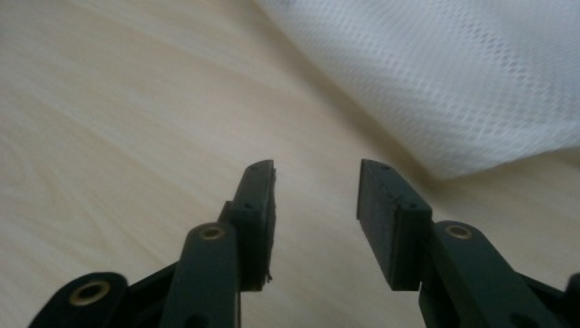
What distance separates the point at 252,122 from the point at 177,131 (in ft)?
0.15

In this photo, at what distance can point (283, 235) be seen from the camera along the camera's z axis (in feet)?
0.49

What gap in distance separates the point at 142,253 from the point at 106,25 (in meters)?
0.19

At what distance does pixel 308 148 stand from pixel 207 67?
92 mm

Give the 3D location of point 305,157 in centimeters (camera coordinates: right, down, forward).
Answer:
(0.9, -0.3, 16.6)

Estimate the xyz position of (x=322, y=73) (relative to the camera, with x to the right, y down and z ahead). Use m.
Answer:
(0.020, -0.057, 0.187)

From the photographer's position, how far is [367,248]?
0.14 m

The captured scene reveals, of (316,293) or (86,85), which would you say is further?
(86,85)

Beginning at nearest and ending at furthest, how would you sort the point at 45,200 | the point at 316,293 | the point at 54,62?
the point at 316,293 → the point at 45,200 → the point at 54,62

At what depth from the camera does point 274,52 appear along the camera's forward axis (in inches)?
7.62

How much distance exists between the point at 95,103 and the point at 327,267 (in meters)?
0.19

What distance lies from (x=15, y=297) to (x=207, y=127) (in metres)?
0.14

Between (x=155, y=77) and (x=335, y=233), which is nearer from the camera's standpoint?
(x=335, y=233)

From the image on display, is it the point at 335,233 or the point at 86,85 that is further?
the point at 86,85

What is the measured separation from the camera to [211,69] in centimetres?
19.8

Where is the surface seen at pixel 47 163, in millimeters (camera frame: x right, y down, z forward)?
(-156, 0, 190)

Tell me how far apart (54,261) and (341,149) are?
0.555 feet

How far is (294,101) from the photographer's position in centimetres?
18.1

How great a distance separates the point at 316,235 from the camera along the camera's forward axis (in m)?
0.15

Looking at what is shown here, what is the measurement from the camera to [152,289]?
0.06 meters

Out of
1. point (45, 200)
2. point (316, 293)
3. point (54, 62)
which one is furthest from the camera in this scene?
point (54, 62)

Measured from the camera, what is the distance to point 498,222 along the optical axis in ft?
0.50

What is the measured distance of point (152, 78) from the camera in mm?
203
